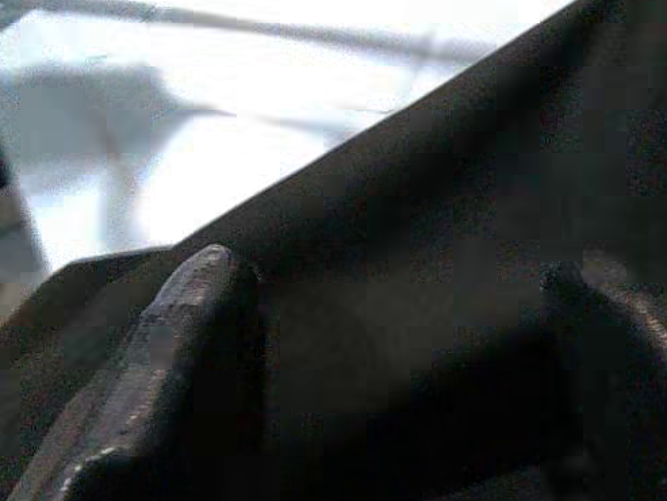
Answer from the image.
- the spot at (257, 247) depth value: 11.7 cm.
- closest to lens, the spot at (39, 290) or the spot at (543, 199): The spot at (543, 199).
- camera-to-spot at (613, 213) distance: 11.0 cm.
